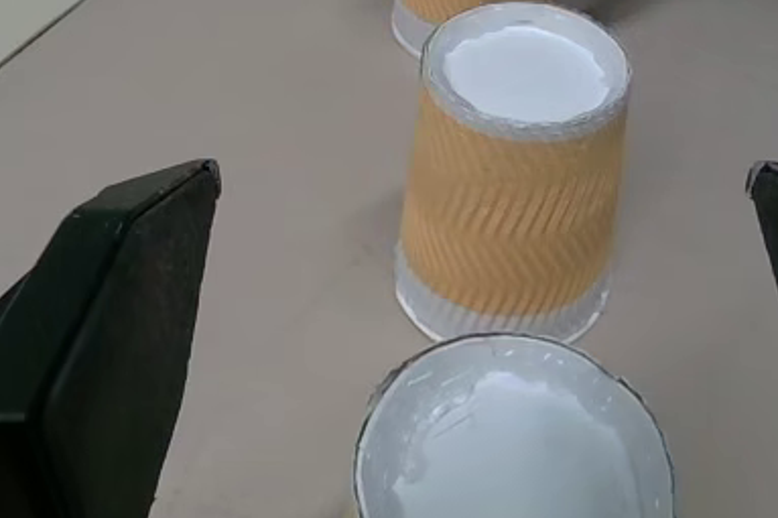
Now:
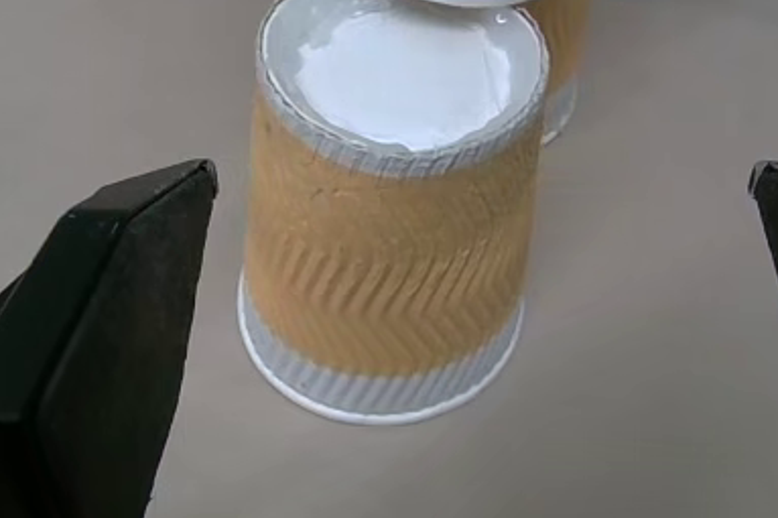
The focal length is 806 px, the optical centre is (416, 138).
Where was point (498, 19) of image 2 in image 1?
moved
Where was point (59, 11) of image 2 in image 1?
hidden
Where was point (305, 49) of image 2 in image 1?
moved
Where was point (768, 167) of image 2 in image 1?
on the gripper
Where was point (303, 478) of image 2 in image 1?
out of view
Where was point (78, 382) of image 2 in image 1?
on the gripper
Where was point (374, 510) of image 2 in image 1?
out of view
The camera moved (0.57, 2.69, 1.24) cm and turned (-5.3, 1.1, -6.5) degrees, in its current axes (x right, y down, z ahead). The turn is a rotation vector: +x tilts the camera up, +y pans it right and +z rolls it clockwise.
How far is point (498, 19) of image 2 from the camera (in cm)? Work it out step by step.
In image 1: it moved, so can't triangulate
Estimated depth ≈ 14.6 cm
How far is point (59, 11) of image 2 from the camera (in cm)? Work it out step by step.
In image 1: hidden, so can't triangulate
Estimated depth ≈ 27.5 cm
